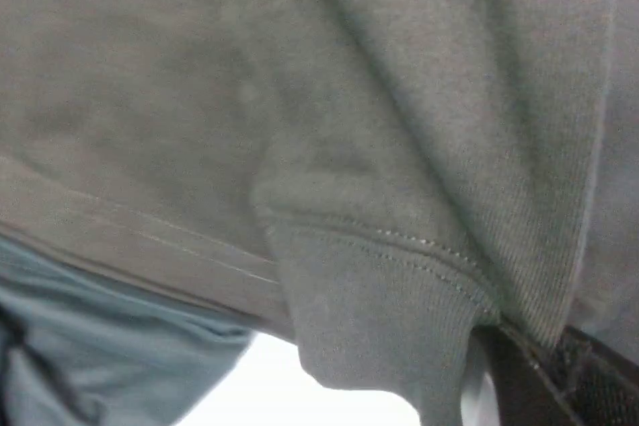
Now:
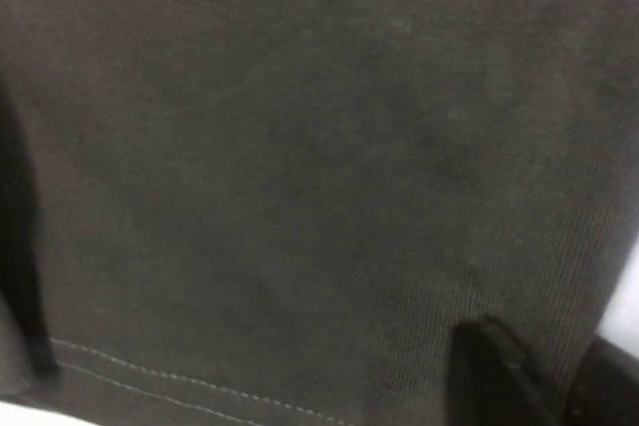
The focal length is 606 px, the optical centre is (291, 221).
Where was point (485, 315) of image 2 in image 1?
moved
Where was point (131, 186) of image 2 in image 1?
out of view
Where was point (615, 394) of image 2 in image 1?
on the gripper
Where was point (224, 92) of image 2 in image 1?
out of view
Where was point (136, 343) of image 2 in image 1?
out of view
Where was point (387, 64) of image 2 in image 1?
out of view
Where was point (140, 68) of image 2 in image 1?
out of view
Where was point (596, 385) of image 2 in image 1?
on the gripper
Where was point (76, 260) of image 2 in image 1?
out of view
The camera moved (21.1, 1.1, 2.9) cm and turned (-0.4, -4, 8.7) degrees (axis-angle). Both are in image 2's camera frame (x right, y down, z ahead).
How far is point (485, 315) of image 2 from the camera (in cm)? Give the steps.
Match in image 1: it moved, so can't triangulate
Depth by eye: about 11.8 cm
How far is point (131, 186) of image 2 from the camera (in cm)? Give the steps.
Match in image 1: out of view, so can't triangulate
Depth by eye: about 13.7 cm
